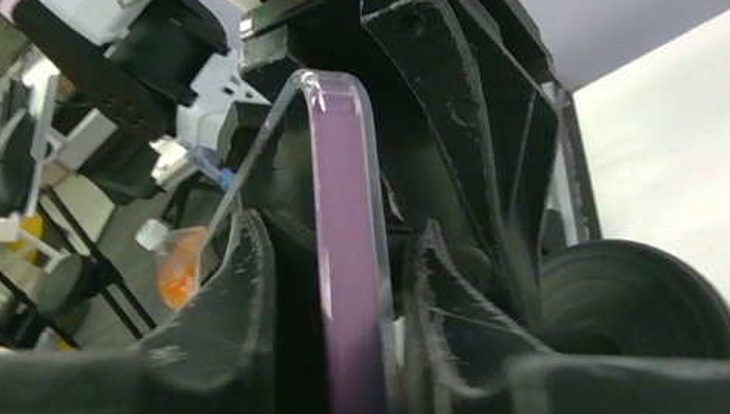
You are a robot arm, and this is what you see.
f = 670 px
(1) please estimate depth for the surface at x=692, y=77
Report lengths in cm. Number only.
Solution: 59.7
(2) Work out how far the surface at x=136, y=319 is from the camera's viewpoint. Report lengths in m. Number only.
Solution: 2.529
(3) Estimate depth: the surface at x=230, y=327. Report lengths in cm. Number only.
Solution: 8.7
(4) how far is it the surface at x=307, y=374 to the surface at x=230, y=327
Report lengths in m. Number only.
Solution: 0.016
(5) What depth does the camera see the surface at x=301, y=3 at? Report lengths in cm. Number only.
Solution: 18.8
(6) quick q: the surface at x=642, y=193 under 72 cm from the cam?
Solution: yep
